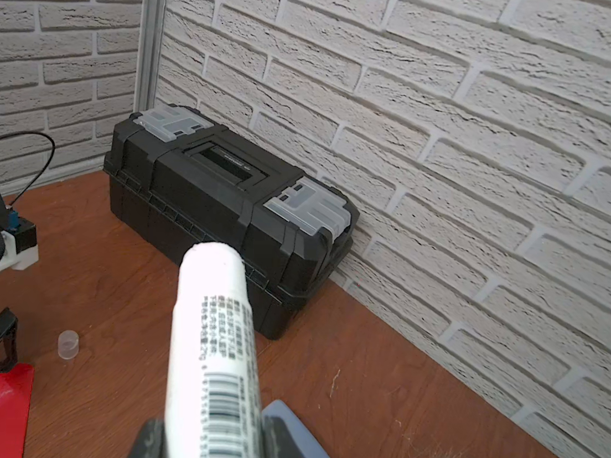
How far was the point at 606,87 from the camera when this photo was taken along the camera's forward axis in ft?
1.654

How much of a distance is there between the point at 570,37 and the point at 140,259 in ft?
2.077

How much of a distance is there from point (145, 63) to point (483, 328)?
84.1cm

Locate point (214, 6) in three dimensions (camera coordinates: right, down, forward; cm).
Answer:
(-18.5, -41.6, 72.5)

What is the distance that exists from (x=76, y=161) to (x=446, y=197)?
78.6cm

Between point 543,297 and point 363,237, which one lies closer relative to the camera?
point 543,297

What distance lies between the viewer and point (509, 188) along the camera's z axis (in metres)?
0.583

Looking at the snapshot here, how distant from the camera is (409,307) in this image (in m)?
0.712

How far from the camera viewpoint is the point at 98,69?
0.743 metres

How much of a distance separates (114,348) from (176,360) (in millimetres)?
461

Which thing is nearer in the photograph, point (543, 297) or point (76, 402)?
point (76, 402)

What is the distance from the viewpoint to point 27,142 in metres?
0.676

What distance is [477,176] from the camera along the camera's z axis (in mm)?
598

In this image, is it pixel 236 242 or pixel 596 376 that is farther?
pixel 596 376

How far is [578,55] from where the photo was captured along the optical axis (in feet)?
1.665

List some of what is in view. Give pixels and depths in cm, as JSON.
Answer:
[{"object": "glue stick", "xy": [214, 364], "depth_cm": 8.3}]

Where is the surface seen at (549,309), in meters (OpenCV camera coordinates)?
(0.323, 0.104, 0.608)

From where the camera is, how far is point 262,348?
0.571m
